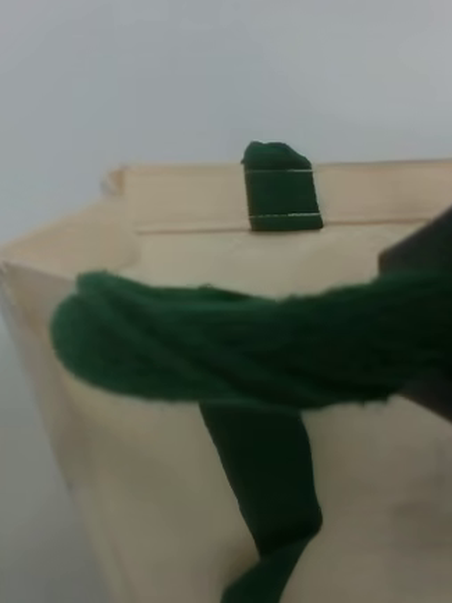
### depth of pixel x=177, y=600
approximately 44.0cm

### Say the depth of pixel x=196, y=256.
approximately 46.8cm

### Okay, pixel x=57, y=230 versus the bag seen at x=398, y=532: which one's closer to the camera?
the bag seen at x=398, y=532

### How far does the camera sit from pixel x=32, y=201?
approximately 51.8cm

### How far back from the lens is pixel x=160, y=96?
approximately 51.5cm

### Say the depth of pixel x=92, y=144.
approximately 51.8cm

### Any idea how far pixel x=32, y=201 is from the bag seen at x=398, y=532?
approximately 28.7cm

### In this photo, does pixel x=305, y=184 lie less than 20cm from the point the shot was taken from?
no

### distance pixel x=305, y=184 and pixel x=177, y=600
approximately 23.6cm

